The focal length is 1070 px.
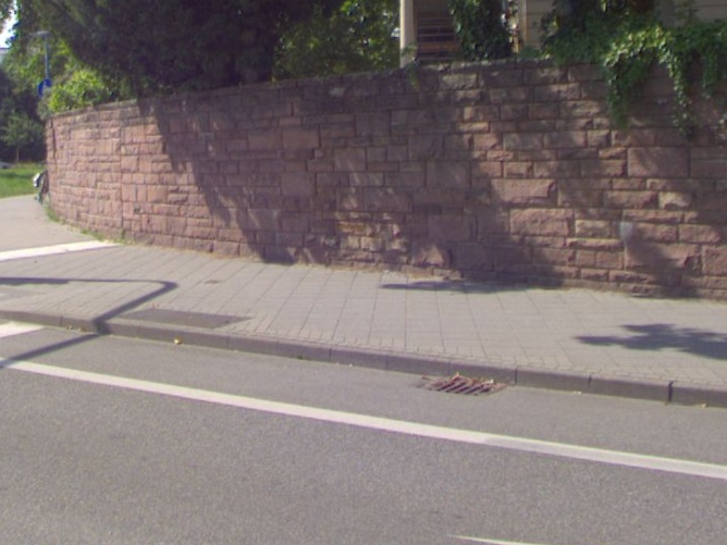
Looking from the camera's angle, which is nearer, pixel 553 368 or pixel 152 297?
pixel 553 368

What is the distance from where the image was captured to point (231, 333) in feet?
30.6

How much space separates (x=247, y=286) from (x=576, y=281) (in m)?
3.51

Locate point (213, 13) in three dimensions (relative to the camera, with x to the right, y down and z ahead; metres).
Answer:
(-2.19, -3.68, 15.49)

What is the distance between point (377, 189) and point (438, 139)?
1.07m

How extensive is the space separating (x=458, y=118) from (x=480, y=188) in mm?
805

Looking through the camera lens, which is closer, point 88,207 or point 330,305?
point 330,305

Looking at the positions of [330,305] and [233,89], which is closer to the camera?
[330,305]

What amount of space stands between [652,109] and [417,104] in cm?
273

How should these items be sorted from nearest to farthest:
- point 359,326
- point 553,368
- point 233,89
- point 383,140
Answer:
point 553,368 < point 359,326 < point 383,140 < point 233,89

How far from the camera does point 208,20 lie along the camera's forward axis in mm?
15497

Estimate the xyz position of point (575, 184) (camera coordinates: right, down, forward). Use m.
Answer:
(2.13, -0.89, 11.63)

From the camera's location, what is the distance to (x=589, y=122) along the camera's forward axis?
11.4 metres

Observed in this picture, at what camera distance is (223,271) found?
13563 millimetres

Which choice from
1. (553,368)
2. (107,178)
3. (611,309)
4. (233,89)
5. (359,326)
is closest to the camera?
(553,368)

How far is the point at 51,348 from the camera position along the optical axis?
8.83m

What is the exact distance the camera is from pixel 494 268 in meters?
12.3

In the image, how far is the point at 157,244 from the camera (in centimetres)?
1698

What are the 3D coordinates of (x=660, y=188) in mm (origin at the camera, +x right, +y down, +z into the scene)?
(2823, -810, 11113)

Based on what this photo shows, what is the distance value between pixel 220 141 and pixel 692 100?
6787mm

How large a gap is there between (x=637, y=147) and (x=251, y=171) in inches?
218

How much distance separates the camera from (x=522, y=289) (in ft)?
38.7

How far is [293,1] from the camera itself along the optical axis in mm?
15386
